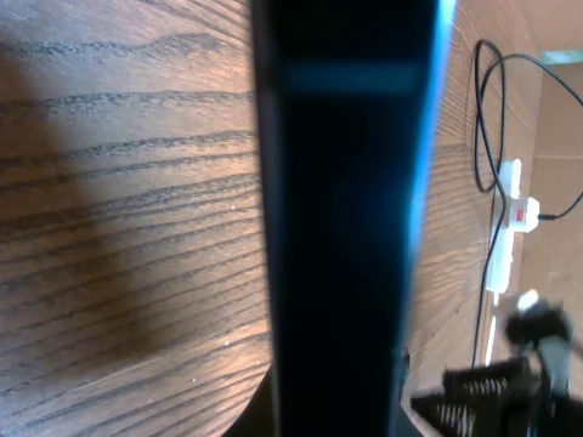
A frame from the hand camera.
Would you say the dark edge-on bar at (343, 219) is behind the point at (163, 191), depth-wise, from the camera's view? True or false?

false

